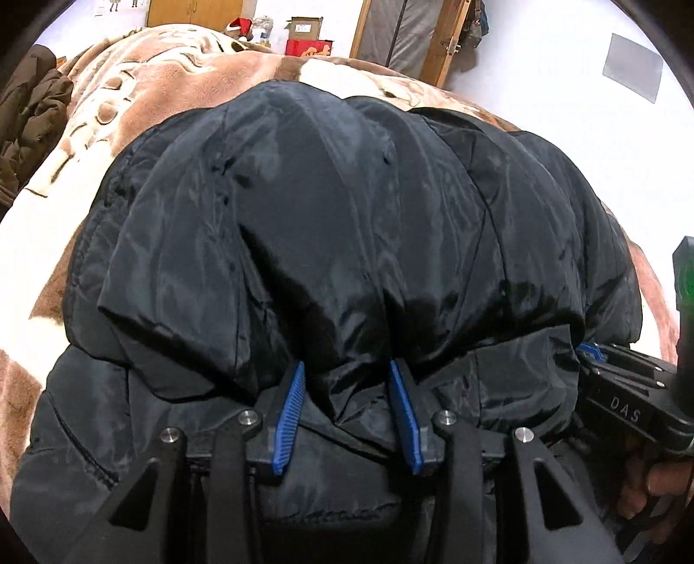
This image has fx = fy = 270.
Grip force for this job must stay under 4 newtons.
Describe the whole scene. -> A black padded jacket is bunched up on a brown and cream patterned blanket, with a gripper's two blue-padded jaws pressed against it. A second gripper marked DAS reaches in from the right, with a person's hand near it. Behind are white walls, a wooden door frame and a few boxes, and a dark brown padded jacket lies at the left edge.
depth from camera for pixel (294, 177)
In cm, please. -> 9.7 centimeters.
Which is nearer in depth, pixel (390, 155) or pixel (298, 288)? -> Pixel (298, 288).
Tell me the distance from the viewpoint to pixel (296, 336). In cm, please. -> 9.8 centimeters.
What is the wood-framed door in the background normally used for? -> It is used to open or close off the way into a room or space.
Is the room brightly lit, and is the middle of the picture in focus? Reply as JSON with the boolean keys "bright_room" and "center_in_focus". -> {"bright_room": true, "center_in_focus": true}
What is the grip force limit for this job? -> 4 newtons
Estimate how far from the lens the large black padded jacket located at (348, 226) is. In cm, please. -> 9.5 centimeters.
